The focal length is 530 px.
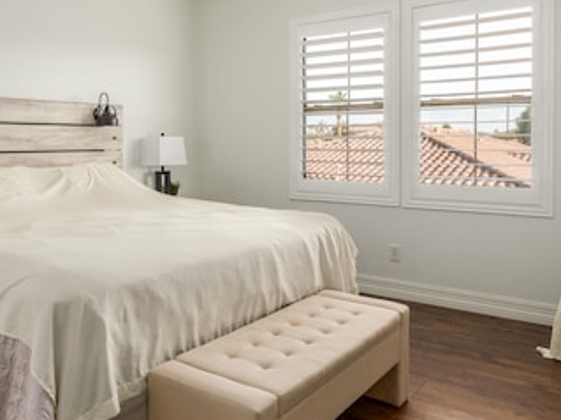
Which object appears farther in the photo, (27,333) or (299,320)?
(299,320)

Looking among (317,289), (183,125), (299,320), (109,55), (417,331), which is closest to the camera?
(299,320)

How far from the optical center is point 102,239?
222 centimetres

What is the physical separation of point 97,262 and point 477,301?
2968mm

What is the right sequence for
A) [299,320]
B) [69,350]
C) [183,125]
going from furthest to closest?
[183,125], [299,320], [69,350]

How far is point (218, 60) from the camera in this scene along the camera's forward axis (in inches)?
195

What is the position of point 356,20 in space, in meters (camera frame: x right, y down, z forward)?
(0.59, -1.52, 4.22)

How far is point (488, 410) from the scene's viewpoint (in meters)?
2.56

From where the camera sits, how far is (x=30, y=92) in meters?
3.62

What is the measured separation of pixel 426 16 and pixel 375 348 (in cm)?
267

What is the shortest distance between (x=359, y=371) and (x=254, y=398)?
667 mm

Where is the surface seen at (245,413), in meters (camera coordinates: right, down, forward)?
(-0.11, 0.58, 1.56)

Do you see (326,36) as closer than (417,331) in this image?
No

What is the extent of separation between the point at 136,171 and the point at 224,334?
9.13 feet

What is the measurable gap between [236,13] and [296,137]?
4.36ft

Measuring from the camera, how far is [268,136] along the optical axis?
476cm

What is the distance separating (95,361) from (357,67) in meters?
3.34

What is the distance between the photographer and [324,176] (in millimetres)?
4532

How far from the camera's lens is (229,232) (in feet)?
8.20

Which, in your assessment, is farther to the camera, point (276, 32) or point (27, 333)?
point (276, 32)

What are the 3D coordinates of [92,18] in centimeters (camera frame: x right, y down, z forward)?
(-151, -153, 402)

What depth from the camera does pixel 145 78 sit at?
180 inches

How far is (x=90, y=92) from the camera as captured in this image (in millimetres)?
4069
